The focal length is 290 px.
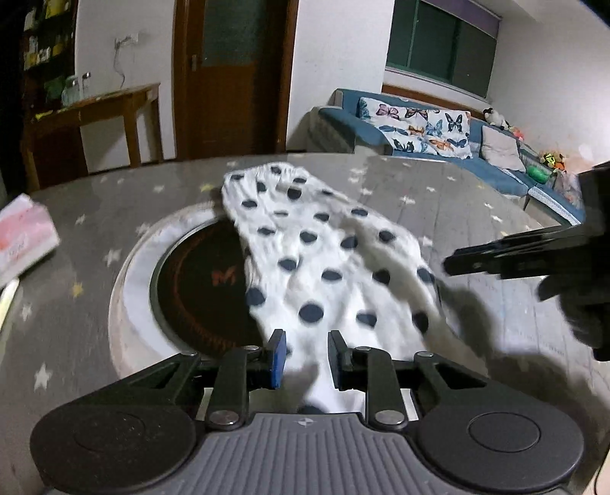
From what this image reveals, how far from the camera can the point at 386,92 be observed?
7.293 ft

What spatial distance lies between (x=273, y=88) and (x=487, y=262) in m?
2.332

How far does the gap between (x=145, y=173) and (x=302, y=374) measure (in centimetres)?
46.7

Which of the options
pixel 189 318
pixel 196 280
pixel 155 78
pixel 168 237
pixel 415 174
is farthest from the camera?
pixel 155 78

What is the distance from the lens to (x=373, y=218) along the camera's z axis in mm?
317

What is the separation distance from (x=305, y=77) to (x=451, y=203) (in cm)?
189.3

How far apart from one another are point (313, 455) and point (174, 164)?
0.557 m

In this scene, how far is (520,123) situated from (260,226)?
12.010ft

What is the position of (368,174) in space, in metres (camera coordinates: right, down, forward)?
(0.115, -0.174, 0.505)

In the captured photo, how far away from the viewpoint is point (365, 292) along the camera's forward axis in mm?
254

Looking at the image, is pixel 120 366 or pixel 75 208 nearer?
pixel 120 366

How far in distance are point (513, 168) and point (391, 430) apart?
314.5cm

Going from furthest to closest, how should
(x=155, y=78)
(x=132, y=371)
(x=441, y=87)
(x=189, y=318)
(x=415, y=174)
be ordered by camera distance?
(x=441, y=87) > (x=155, y=78) > (x=415, y=174) > (x=189, y=318) > (x=132, y=371)

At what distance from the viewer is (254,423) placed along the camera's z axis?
5.9 centimetres

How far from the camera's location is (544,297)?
190 millimetres

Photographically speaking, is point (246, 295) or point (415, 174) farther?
point (415, 174)

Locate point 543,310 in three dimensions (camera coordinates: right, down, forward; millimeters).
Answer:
(303, 55, 265)

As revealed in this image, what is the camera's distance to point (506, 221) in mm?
445

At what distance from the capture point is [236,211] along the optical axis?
13.20 inches

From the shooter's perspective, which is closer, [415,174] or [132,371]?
[132,371]

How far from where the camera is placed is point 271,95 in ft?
6.590

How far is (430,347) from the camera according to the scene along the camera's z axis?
206 mm

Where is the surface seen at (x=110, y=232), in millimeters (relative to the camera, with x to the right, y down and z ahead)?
(-254, -45, 301)
